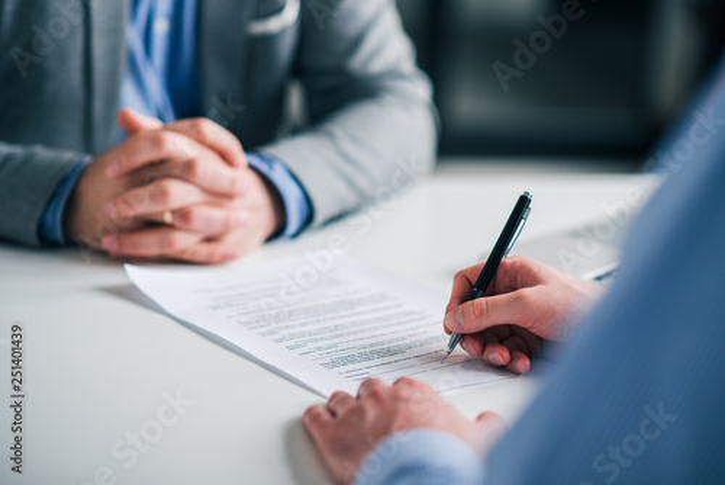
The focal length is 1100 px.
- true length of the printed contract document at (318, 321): 31.0 centimeters
